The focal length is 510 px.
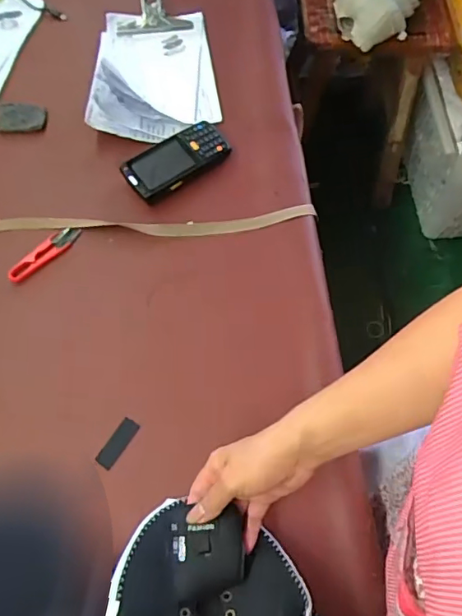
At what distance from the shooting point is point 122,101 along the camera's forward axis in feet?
2.332

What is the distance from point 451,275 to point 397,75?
59.6 centimetres

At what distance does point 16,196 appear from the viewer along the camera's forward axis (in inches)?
26.62

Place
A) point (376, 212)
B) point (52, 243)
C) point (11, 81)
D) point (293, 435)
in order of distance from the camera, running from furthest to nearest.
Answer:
point (376, 212)
point (11, 81)
point (52, 243)
point (293, 435)

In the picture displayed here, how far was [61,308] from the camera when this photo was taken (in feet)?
2.471

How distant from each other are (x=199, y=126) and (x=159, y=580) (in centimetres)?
55.6

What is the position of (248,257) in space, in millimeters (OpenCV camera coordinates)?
(24, -69, 697)

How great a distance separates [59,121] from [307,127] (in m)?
1.051

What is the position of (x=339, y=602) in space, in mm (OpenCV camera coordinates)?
(105, 284, 499)

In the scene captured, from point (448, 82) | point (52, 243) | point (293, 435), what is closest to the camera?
point (293, 435)

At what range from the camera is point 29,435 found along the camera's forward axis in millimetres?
754

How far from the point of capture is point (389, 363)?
0.427 meters

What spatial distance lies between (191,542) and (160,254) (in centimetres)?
35.0

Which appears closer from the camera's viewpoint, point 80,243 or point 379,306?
point 80,243

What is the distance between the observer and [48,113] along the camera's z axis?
736mm

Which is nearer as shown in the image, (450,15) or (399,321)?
(450,15)

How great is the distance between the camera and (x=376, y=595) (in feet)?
1.666

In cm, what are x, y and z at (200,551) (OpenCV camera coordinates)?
(-2.8, 22.6, 48.2)

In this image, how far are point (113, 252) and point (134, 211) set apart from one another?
2.39 inches

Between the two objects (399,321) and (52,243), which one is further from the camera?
(399,321)

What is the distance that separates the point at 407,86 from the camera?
116.3 centimetres

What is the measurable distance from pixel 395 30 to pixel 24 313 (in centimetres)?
88.6

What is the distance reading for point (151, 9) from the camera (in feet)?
2.615
